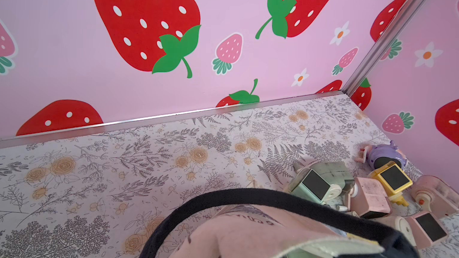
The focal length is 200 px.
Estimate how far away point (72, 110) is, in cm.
40.0
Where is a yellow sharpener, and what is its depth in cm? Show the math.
Pixel: (396, 181)
Opposite edges: (386, 192), (405, 174)
Apparent size = √((405 - 386)² + (192 - 174)²) = 26 px
Actual size ≈ 5.4 cm
Depth = focal length × actual size / apparent size = 200 × 5.4 / 26 = 41.5 cm
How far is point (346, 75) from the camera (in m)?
0.69
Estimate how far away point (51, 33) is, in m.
0.30
